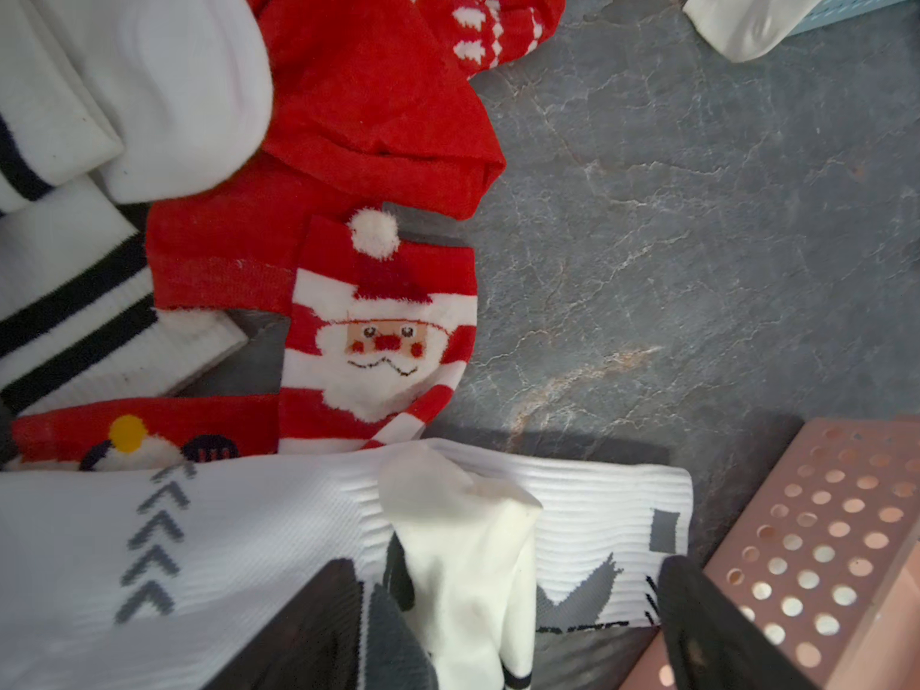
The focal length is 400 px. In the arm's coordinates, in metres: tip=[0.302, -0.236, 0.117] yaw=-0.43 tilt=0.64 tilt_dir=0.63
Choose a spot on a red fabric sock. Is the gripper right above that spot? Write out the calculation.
Red fabric sock: at (125, 434)
Going straight down, the gripper lands at: (452, 519)
Offset right in the image ≈ -0.106 m
Offset up in the image ≈ 0.029 m
Image right, in the arm's axes = (cos(yaw), sin(yaw)) = (cos(-0.43), sin(-0.43)) = (0.909, -0.417)
Image up, in the arm's axes = (-sin(yaw), cos(yaw)) = (0.417, 0.909)
Move = offset right * image right + offset up * image up = -0.106 * (0.909, -0.417) + 0.029 * (0.417, 0.909) = (-0.084, 0.071) m
Target = tip + move = (0.302, -0.236) + (-0.084, 0.071) = (0.218, -0.165) m
Length of the move = sqrt((-0.084)^2 + 0.071^2) = 0.110 m
Lined up (within 0.02 m)? 0.110 >= 0.02, so no
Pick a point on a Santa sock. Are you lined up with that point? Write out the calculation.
Santa sock: at (380, 339)
Going straight down, the gripper lands at: (452, 519)
Offset right in the image ≈ -0.023 m
Offset up in the image ≈ 0.062 m
Image right, in the arm's axes = (cos(yaw), sin(yaw)) = (cos(-0.43), sin(-0.43)) = (0.909, -0.417)
Image up, in the arm's axes = (-sin(yaw), cos(yaw)) = (0.417, 0.909)
Move = offset right * image right + offset up * image up = -0.023 * (0.909, -0.417) + 0.062 * (0.417, 0.909) = (0.005, 0.066) m
Target = tip + move = (0.302, -0.236) + (0.005, 0.066) = (0.307, -0.170) m
Length of the move = sqrt(0.005^2 + 0.066^2) = 0.066 m
Lined up (within 0.02 m)? 0.066 >= 0.02, so no
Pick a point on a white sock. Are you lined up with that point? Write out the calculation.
White sock: at (173, 66)
Going straight down, the gripper lands at: (452, 519)
Offset right in the image ≈ -0.088 m
Offset up in the image ≈ 0.136 m
Image right, in the arm's axes = (cos(yaw), sin(yaw)) = (cos(-0.43), sin(-0.43)) = (0.909, -0.417)
Image up, in the arm's axes = (-sin(yaw), cos(yaw)) = (0.417, 0.909)
Move = offset right * image right + offset up * image up = -0.088 * (0.909, -0.417) + 0.136 * (0.417, 0.909) = (-0.023, 0.160) m
Target = tip + move = (0.302, -0.236) + (-0.023, 0.160) = (0.279, -0.076) m
Length of the move = sqrt((-0.023)^2 + 0.160^2) = 0.162 m
Lined up (within 0.02 m)? 0.162 >= 0.02, so no
